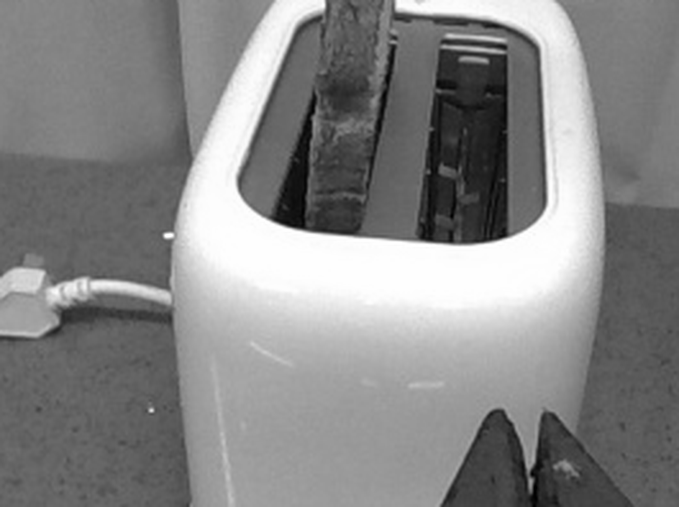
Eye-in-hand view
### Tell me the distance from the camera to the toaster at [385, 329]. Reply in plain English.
Depth: 26.9 centimetres.

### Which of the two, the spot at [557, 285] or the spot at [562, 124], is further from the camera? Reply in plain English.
The spot at [562, 124] lies farther out.

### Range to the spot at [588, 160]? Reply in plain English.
The depth is 30.9 centimetres.

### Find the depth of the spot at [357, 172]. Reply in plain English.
Depth: 26.7 centimetres.

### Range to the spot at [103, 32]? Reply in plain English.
57.0 centimetres or so.

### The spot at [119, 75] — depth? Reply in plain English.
Roughly 58.5 centimetres.

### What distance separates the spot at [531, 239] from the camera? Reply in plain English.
27.6 centimetres.

